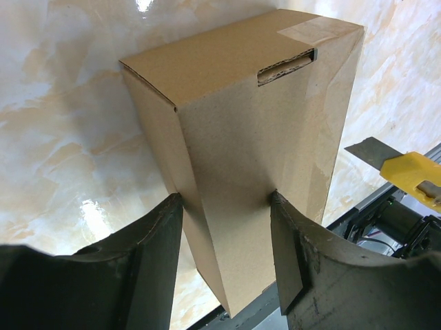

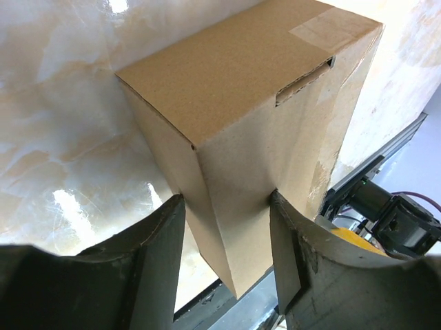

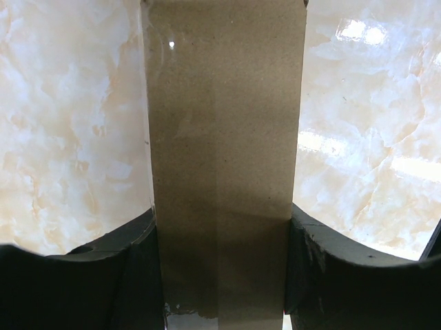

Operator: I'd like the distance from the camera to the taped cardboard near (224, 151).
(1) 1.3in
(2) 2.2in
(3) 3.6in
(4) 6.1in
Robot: 3
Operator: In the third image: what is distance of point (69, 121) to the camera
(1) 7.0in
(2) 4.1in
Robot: 1
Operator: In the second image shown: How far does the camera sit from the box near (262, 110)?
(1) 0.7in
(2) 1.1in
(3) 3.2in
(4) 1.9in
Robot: 3
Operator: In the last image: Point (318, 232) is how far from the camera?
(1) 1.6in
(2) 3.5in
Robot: 2
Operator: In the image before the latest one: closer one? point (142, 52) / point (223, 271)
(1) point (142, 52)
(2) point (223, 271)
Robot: 1
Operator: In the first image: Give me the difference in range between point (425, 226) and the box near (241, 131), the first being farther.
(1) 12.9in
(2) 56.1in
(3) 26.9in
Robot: 1
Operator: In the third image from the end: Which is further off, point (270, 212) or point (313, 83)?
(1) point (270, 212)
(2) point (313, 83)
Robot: 1
